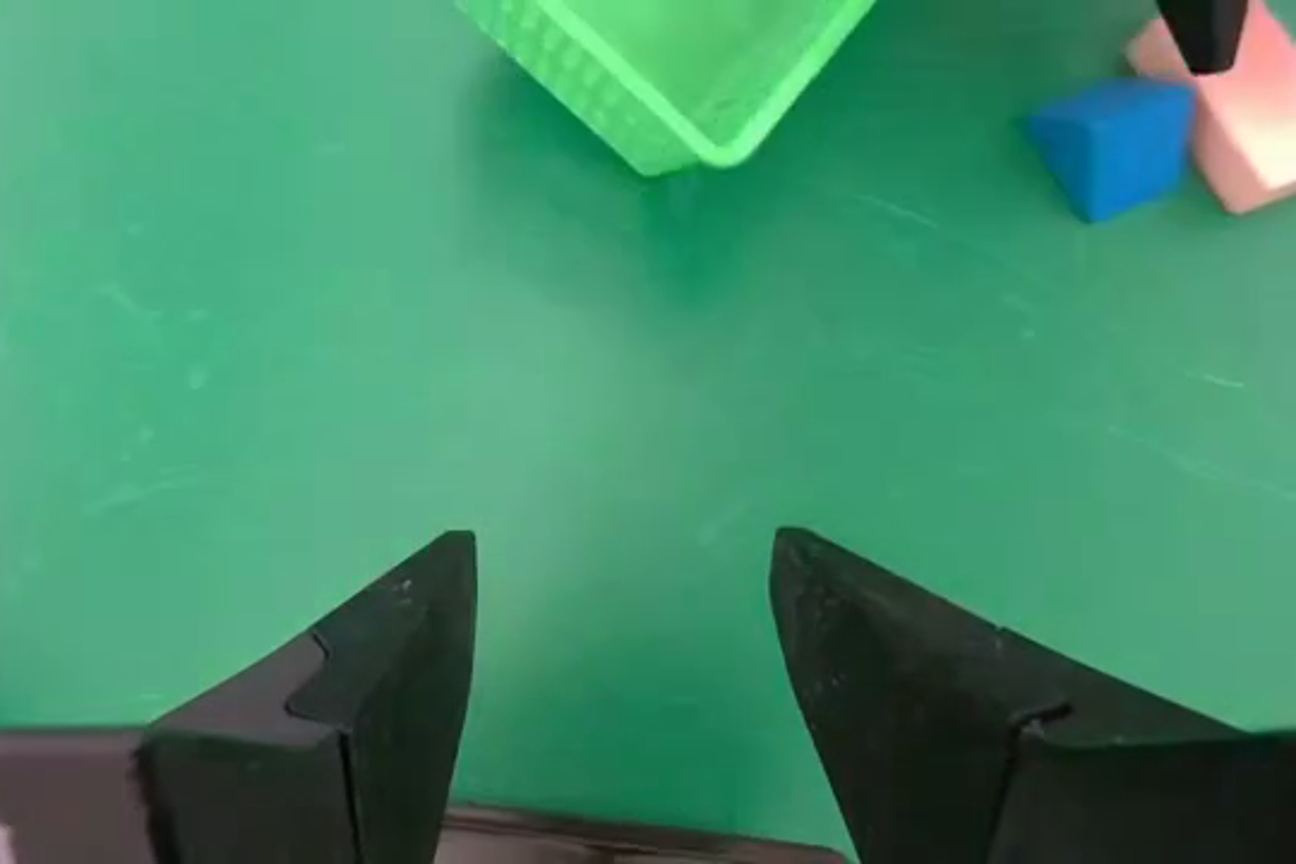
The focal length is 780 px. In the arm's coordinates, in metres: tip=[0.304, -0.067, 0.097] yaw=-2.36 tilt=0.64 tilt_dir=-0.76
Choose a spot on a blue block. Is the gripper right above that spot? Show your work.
Blue block: pixel (1112, 133)
Spot straight below the gripper: (600, 617)
Gap right in the image ≈ 0.137 m
Gap up in the image ≈ 0.123 m
Image right, in the arm's axes = (cos(yaw), sin(yaw)) = (cos(-2.36), sin(-2.36)) = (-0.710, -0.704)
Image up, in the arm's axes = (-sin(yaw), cos(yaw)) = (0.704, -0.710)
Move = gap right × image right + gap up × image up = 0.137 × (-0.710, -0.704) + 0.123 × (0.704, -0.710) = (-0.011, -0.184) m
Goal = tip + move = (0.304, -0.067) + (-0.011, -0.184) = (0.293, -0.251) m
Length of the move = √((-0.011)² + (-0.184)²) = 0.184 m
Lined up (within 0.02 m)? 0.184 ≥ 0.02, so no
